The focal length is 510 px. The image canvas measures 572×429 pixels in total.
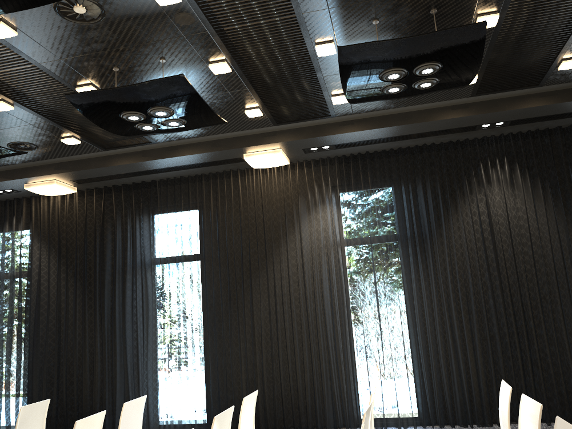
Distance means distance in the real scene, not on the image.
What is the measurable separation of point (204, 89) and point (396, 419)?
4.38 meters

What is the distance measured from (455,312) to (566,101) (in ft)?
8.79

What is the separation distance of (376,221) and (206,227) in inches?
91.6

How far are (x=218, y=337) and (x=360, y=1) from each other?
15.1 feet

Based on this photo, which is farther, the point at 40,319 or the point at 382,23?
the point at 40,319

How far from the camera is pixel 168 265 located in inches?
276

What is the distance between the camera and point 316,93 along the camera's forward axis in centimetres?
531

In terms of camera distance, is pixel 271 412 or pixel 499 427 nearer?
pixel 499 427

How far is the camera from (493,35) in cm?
434

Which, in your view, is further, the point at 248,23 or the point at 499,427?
the point at 499,427

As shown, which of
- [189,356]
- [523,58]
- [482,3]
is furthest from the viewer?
[189,356]

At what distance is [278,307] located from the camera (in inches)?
257

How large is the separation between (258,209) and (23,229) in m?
3.63

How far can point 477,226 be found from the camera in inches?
248

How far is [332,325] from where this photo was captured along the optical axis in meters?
6.52

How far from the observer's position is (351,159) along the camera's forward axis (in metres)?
6.71

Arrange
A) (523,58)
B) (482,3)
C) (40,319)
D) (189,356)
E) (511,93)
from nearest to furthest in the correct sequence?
(482,3) → (523,58) → (511,93) → (189,356) → (40,319)

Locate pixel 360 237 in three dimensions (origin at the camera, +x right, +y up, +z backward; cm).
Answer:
(96, -30, -653)

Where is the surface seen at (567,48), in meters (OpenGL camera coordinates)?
(2.60, 1.53, -4.67)

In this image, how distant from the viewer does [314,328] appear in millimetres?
6537

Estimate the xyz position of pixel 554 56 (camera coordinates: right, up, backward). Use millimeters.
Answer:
(2571, 1513, -4860)

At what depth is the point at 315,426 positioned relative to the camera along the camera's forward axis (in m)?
6.37

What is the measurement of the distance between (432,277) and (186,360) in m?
3.35
